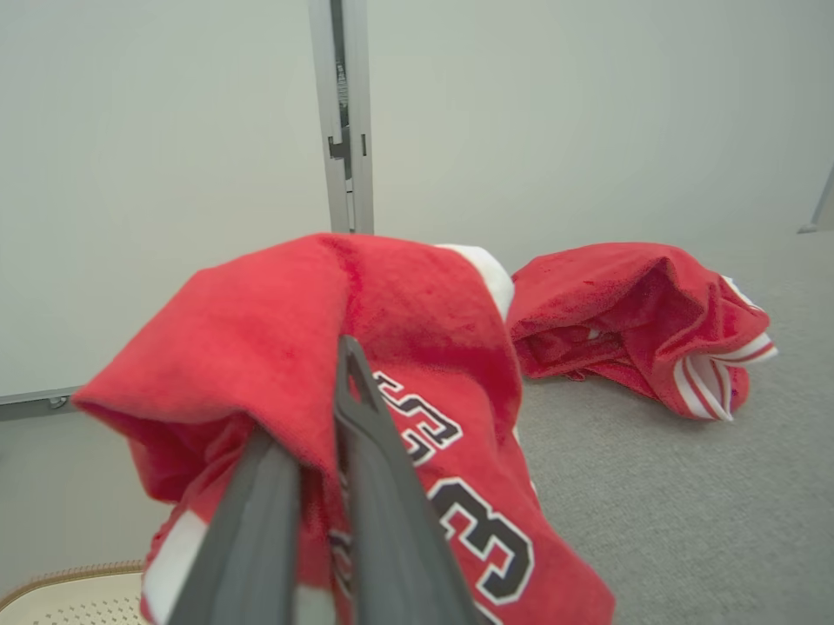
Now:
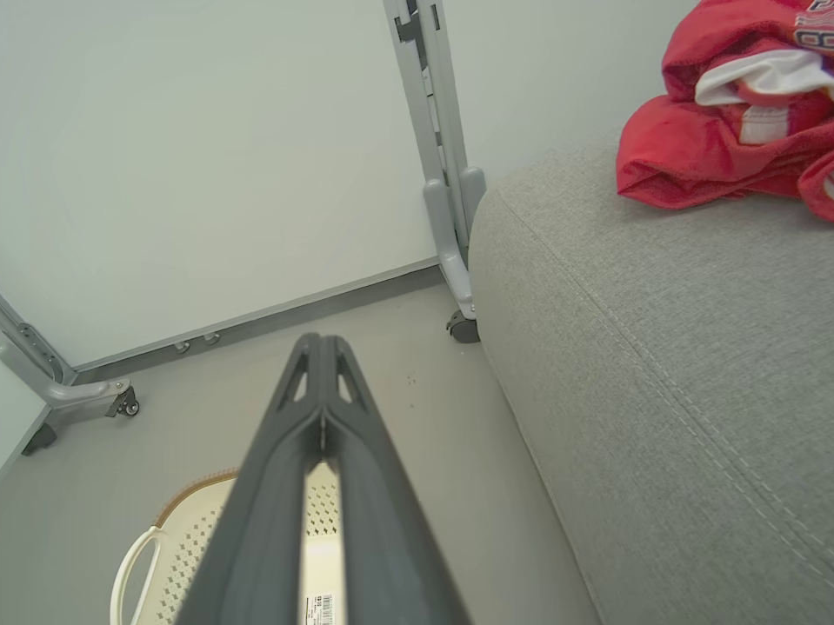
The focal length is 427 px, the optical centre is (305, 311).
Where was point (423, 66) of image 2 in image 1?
[347, 177]
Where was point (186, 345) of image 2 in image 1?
[62, 401]
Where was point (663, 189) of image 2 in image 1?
[527, 357]
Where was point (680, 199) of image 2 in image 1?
[536, 369]
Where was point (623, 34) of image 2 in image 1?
[513, 193]
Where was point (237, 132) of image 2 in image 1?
[163, 199]
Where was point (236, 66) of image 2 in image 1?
[174, 140]
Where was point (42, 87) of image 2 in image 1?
out of view
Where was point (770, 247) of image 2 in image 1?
[599, 433]
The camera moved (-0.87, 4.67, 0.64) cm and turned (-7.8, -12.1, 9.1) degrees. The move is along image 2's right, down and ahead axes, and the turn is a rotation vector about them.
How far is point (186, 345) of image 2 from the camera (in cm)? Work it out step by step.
Match in image 1: (62, 401)
Lens distortion: small
Without the rotation = (62, 401) rotated by (7.8, 12.1, -9.1) degrees = (184, 363)
Parallax in y = 363 - 345 = 18 px
Pixels from centre = 363 - 311 = 52 px
Depth = (focal length * move down - pixels from centre * move ahead) / parallax = (427 * 4.67 - 52 * 0.64) / 18 = (1994.09 - 33.28) / 18 = 1960.81 / 18 = 108.9 cm
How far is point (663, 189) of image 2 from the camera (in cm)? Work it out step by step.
Match in image 1: (527, 357)
Lens distortion: too large to triangulate
Estimated depth: about 28.2 cm
